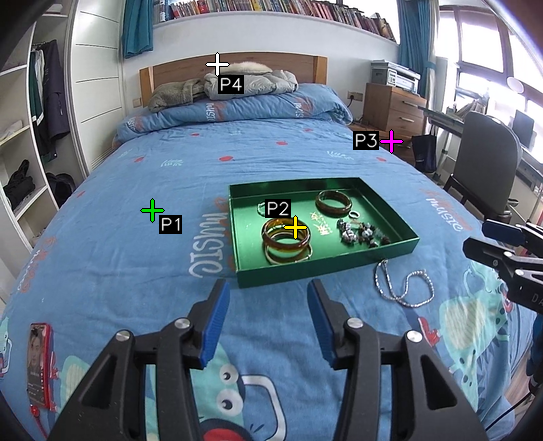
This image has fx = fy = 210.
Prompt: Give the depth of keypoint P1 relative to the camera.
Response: roughly 40 cm

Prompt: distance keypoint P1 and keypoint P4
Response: roughly 152 cm

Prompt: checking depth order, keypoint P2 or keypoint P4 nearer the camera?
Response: keypoint P2

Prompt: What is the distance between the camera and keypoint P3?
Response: roughly 150 cm

